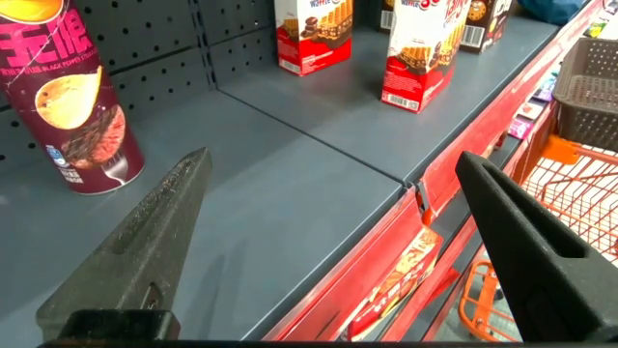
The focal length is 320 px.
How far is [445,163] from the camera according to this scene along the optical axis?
322 mm

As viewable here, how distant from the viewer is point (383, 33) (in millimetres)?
542

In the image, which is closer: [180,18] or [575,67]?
[180,18]

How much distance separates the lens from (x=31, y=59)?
0.716 feet

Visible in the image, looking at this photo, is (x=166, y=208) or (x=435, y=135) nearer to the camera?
(x=166, y=208)

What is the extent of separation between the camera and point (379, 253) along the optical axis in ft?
0.898

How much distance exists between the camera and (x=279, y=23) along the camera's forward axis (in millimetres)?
427

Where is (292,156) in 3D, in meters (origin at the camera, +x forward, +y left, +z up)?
(0.322, 0.016, 0.024)

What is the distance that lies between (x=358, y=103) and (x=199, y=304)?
28.6cm

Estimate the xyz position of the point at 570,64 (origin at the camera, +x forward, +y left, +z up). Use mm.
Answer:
(608, -505, 223)

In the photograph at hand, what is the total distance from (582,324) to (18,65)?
31.5 centimetres

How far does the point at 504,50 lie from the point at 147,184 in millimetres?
527

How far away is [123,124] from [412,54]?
29.6 cm

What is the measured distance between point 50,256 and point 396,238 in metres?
0.286

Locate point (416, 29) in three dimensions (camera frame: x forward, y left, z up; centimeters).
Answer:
(32.5, -11.2, 15.4)

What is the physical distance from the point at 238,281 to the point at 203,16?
328 millimetres

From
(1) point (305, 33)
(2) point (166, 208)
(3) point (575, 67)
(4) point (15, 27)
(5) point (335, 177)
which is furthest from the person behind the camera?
(3) point (575, 67)

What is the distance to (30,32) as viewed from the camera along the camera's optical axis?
21.0 cm

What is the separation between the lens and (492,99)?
0.405 metres

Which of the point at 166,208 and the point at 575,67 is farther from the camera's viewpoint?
the point at 575,67

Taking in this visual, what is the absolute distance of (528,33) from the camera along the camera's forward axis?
52.6cm

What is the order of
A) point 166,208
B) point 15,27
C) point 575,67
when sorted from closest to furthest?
point 166,208 < point 15,27 < point 575,67

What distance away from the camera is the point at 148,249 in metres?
0.078
